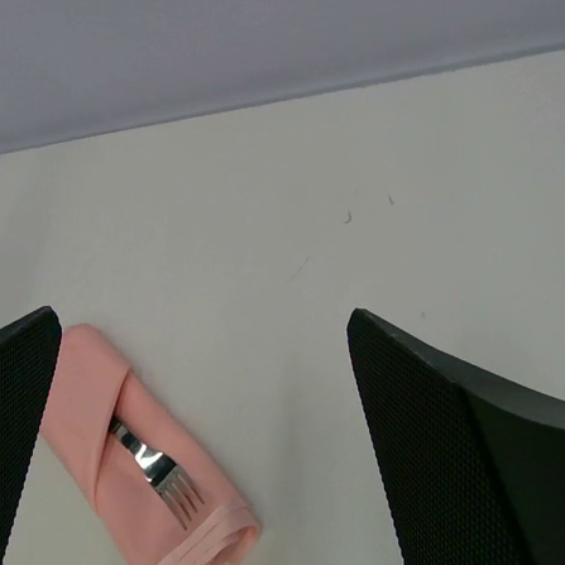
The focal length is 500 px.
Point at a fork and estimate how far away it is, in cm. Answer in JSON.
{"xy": [170, 479], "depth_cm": 34.4}
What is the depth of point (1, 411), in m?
0.11
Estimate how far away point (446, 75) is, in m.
0.53
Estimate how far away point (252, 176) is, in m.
0.53
